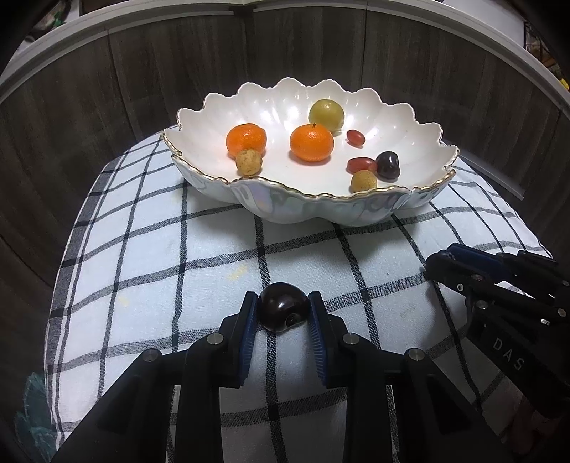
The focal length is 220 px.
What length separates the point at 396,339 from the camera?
111mm

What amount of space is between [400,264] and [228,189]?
13.0 centimetres

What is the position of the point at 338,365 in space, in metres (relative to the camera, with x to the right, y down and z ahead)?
(0.020, 0.043, 0.066)

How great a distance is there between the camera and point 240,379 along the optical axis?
0.210ft

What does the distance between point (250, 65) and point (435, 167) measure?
2.304ft

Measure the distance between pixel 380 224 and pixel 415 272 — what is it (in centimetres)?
5.1

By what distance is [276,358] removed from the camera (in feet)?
0.36

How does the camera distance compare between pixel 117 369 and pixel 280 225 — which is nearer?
pixel 117 369

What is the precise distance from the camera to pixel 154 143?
287 millimetres

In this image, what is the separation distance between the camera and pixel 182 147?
0.16m

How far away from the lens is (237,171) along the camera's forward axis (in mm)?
208

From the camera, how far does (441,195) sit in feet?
0.64

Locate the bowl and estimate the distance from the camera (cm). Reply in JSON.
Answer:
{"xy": [200, 118], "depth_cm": 20.8}

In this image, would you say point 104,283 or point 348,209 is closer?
point 348,209

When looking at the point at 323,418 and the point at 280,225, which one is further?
the point at 280,225

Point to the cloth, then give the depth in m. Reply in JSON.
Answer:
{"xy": [142, 249], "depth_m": 0.157}

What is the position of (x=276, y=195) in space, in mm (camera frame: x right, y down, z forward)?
(-3, -22, 102)

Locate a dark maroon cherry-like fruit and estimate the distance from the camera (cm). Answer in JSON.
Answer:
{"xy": [283, 312], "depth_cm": 10.8}

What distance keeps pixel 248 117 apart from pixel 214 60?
434mm

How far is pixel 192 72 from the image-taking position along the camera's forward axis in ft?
1.37
